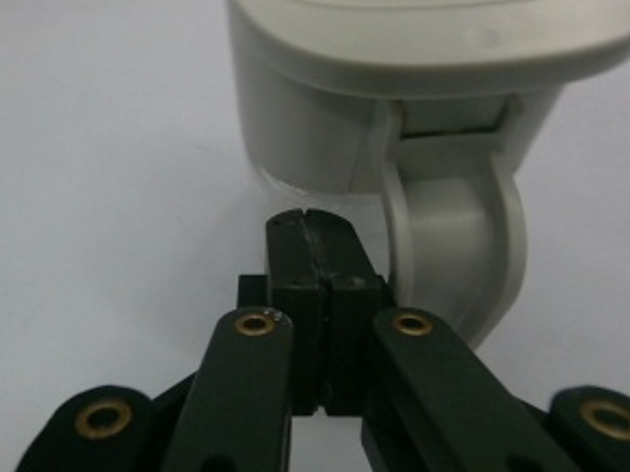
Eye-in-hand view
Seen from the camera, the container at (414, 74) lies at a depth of 70 millimeters.
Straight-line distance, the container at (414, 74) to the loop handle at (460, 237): 36 millimeters.
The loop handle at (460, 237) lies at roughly 93 millimeters from the camera.
